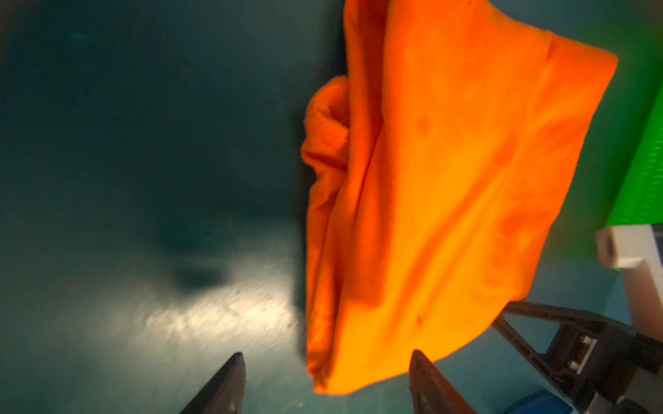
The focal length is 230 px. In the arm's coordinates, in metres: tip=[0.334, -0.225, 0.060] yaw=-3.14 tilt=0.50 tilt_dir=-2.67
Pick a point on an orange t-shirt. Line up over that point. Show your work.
Orange t-shirt: pixel (445, 135)
Going straight down, the gripper lands at: (289, 282)
Offset right in the image: about 0.076 m
Offset up in the image: about 0.079 m
Image right, in the arm's axes = (cos(yaw), sin(yaw)) = (cos(-3.14), sin(-3.14)) = (-1.000, -0.002)
Image up, in the arm's axes = (-sin(yaw), cos(yaw)) = (0.002, -1.000)
Move = offset right * image right + offset up * image up = 0.076 * (-1.000, -0.002) + 0.079 * (0.002, -1.000) = (-0.076, -0.079) m
New position = tip + move = (0.334, -0.225) + (-0.076, -0.079) = (0.258, -0.304) m
Distance to move = sqrt((-0.076)^2 + (-0.079)^2) = 0.110 m
Already lined up (within 0.02 m)? 0.110 >= 0.02, so no
